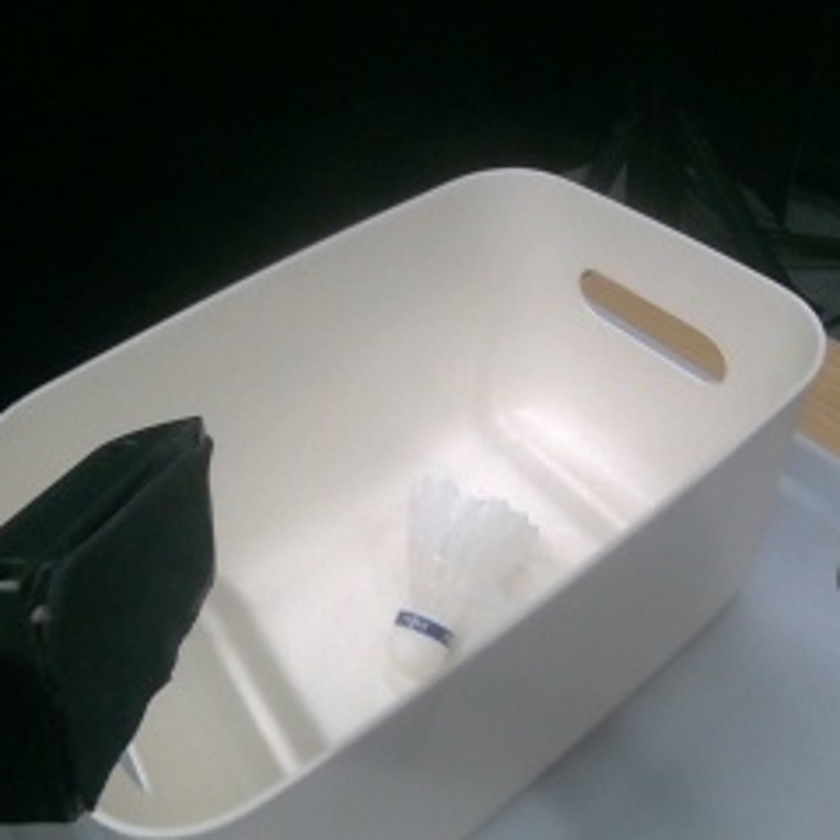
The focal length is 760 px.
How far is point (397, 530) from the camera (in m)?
0.389
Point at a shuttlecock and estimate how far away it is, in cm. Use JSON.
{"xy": [470, 544], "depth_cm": 37.8}
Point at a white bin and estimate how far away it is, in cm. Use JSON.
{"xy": [418, 355], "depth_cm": 38.2}
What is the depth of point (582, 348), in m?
0.369
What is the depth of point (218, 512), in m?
0.351
